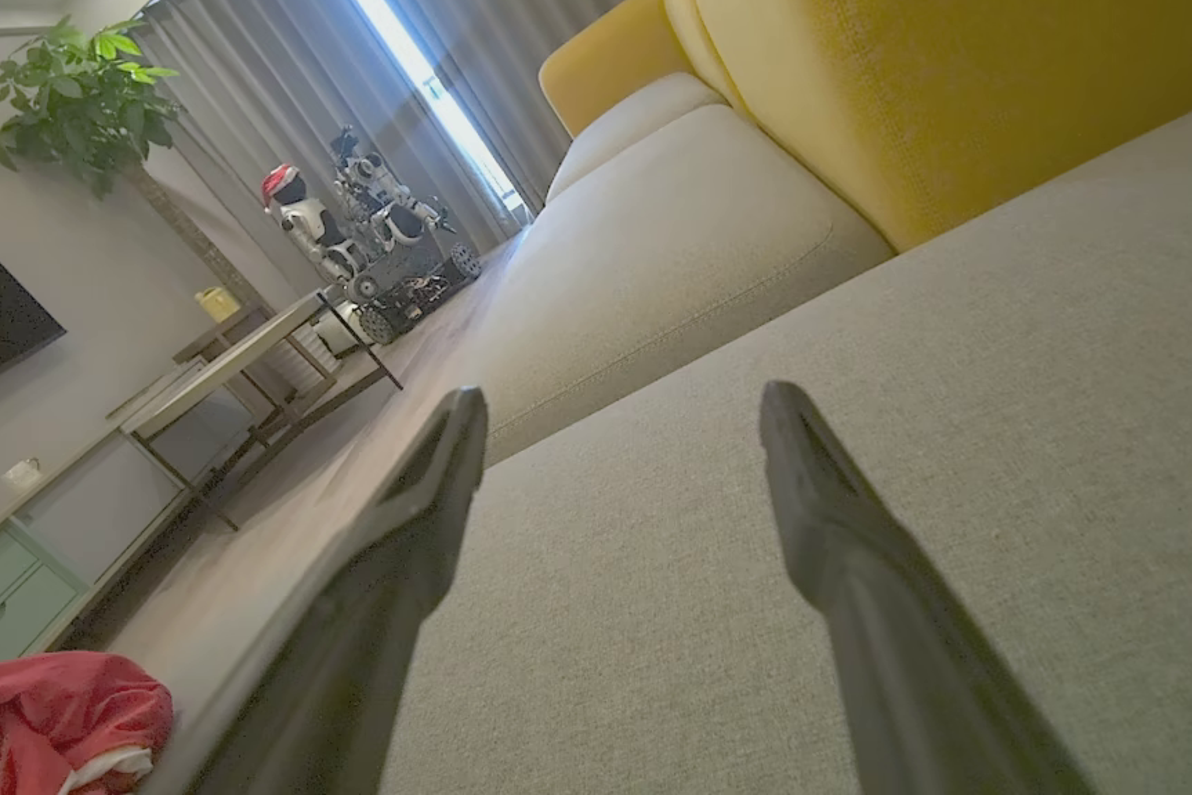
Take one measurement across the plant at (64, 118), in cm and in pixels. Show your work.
True size ≈ 74.1 cm
Edges: (4, 165), (137, 63)
Apparent size = sqrt((137 - 4)^2 + (165 - 63)^2) = 168 px
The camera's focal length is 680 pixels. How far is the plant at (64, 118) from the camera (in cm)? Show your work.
Distance = focal length * true size / apparent size = 680 * 74.1 / 168 = 299.9 cm
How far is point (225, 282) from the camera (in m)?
3.497
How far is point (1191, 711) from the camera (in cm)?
16.8
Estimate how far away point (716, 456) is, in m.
0.362
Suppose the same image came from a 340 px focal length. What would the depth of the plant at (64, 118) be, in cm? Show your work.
Distance = focal length * true size / apparent size = 340 * 74.1 / 168 = 150.0 cm
